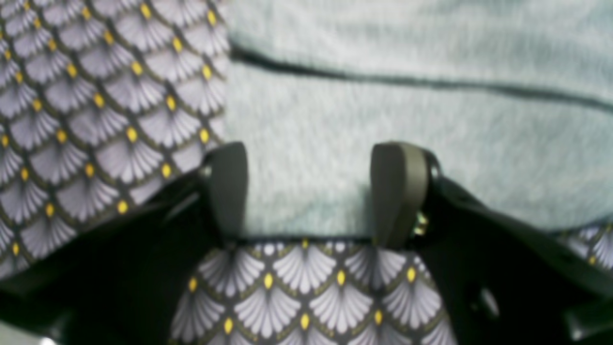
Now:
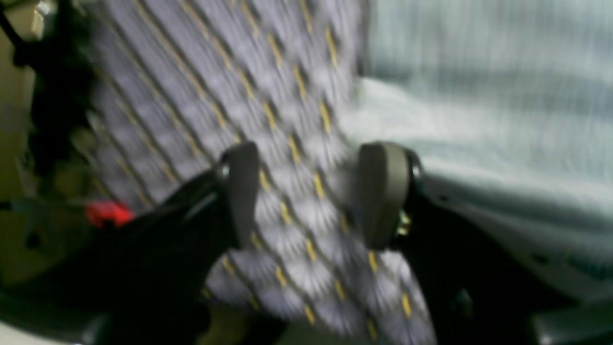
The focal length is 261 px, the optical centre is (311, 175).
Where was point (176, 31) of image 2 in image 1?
out of view
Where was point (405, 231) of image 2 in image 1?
on the gripper
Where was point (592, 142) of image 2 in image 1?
out of view
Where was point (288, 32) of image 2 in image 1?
out of view
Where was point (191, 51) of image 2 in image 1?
out of view
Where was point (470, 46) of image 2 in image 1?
out of view
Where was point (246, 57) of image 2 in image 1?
out of view
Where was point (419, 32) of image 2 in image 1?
out of view
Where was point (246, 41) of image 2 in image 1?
out of view
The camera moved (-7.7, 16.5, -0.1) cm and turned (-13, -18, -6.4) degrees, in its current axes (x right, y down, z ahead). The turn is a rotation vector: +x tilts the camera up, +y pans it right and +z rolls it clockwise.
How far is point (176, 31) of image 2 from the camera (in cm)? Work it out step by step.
In image 1: out of view, so can't triangulate
Estimated depth ≈ 18.4 cm
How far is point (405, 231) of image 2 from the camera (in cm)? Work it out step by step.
In image 1: it moves with the camera, so can't triangulate
Estimated depth ≈ 8.9 cm
